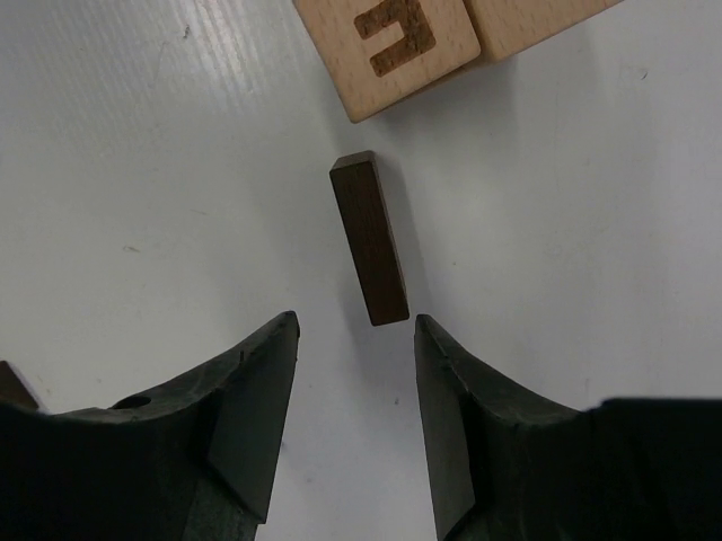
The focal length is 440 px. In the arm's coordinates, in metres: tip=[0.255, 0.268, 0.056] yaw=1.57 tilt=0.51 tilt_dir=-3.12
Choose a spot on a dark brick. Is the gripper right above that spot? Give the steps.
Dark brick: at (371, 239)
Where the gripper would land: (360, 276)
Gap right in the picture ≈ 0.006 m
Gap up in the picture ≈ 0.025 m
Picture right, in the arm's axes = (cos(yaw), sin(yaw)) = (cos(1.57), sin(1.57)) = (0.001, 1.000)
Picture up, in the arm's axes = (-sin(yaw), cos(yaw)) = (-1.000, 0.001)
Move = gap right × picture right + gap up × picture up = 0.006 × (0.001, 1.000) + 0.025 × (-1.000, 0.001) = (-0.025, 0.006) m
New position = tip + move = (0.255, 0.268) + (-0.025, 0.006) = (0.230, 0.274) m
Distance to move = √((-0.025)² + 0.006²) = 0.026 m
Lined up (within 0.02 m)? 0.026 ≥ 0.02, so no
